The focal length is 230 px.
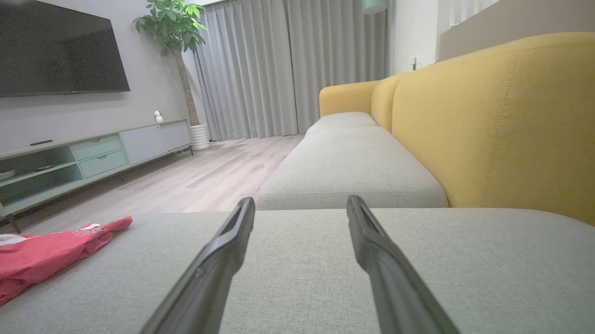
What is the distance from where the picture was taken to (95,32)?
213.3cm

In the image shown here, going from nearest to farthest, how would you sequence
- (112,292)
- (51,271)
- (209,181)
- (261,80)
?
(112,292) < (51,271) < (209,181) < (261,80)

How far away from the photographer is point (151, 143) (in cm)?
244.9

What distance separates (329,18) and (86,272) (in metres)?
3.952

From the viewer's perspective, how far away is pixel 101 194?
1.971 meters

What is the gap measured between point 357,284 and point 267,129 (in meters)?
3.940

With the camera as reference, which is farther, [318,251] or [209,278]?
[318,251]

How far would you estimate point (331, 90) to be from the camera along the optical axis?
109.65 inches

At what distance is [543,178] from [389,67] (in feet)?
10.987

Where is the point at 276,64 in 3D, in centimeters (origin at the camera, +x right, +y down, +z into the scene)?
(-32.4, -191.3, 360.0)

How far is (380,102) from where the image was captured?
185.5 centimetres

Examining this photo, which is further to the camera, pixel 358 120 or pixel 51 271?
pixel 358 120

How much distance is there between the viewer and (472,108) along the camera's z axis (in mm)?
527

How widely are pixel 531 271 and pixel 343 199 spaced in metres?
0.415

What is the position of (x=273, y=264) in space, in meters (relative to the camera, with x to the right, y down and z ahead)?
(-0.034, 0.109, 0.316)

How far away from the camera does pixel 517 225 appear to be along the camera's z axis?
35.9cm

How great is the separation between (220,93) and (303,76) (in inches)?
57.94

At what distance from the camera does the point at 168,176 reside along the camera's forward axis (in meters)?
2.247

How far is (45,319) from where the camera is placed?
0.885 feet

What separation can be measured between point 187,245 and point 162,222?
0.514 feet

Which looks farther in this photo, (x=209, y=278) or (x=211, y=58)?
(x=211, y=58)

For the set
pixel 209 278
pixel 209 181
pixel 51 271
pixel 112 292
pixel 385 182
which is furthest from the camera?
pixel 209 181

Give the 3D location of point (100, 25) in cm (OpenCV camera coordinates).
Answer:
(-197.0, -160.4, 217.6)
